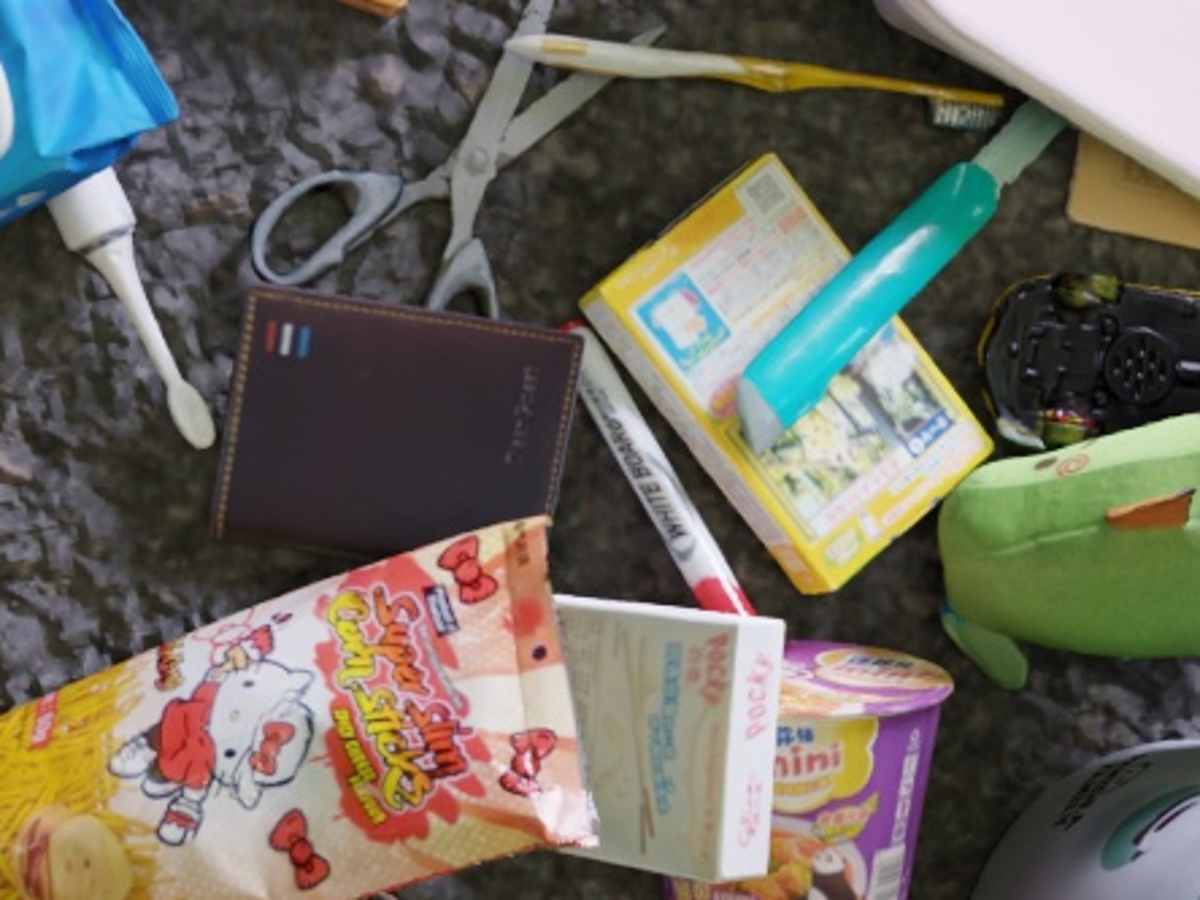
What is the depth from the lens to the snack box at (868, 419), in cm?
90.4
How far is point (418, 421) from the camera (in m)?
0.869
